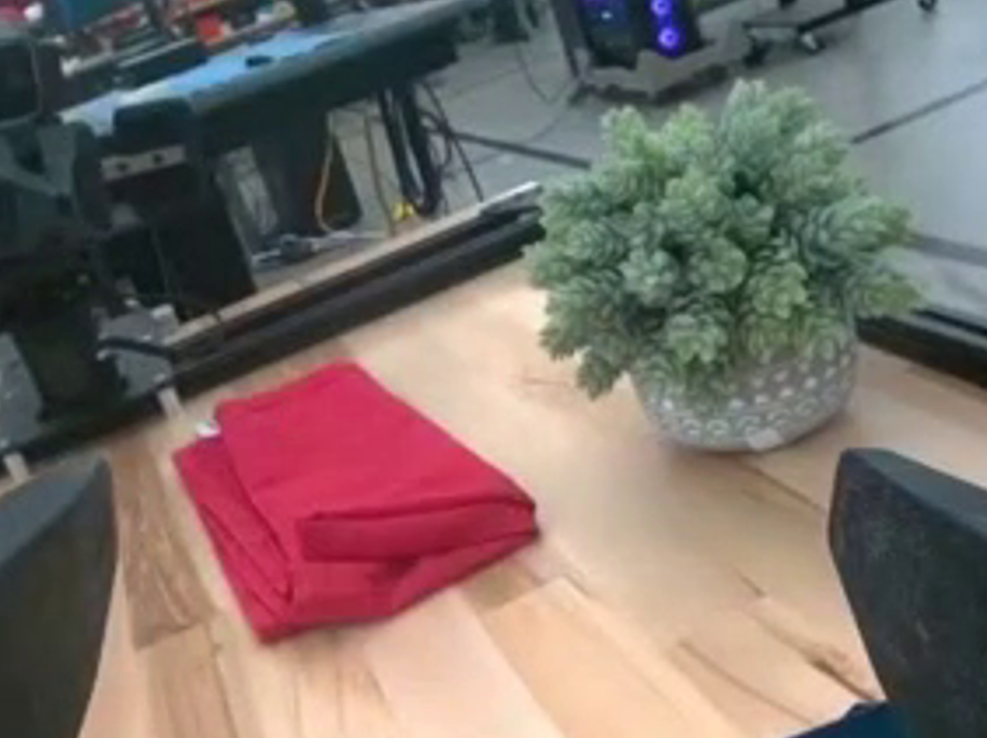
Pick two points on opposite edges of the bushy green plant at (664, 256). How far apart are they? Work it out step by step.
True span ~ 12.6 cm
Opposite edges: (551, 310), (849, 171)
Span in the image = sqrt((849 - 551)**2 + (310 - 171)**2) = 329 px
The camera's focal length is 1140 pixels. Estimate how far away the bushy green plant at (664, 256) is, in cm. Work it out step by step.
Distance from the camera = focal length * true span / span in the image = 1140 * 12.6 / 329 = 43.7 cm
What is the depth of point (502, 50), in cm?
470.3
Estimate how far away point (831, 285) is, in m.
0.426
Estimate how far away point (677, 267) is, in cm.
42.2
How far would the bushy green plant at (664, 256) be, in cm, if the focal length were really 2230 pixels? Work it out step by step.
Distance from the camera = focal length * true span / span in the image = 2230 * 12.6 / 329 = 85.4 cm
